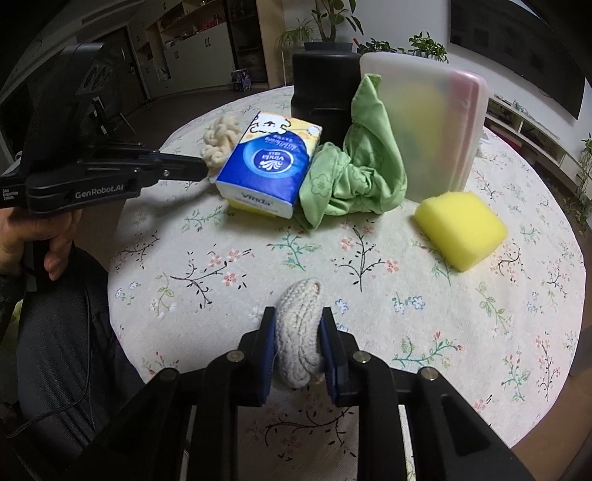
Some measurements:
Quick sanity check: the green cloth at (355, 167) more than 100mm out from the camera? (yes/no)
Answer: yes
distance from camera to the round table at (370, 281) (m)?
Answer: approx. 0.141m
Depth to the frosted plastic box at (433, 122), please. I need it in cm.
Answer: approx. 12.0cm
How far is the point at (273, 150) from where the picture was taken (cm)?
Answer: approx. 13.7cm
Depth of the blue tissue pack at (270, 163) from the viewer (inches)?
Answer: approx. 5.3in
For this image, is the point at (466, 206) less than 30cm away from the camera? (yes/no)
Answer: yes
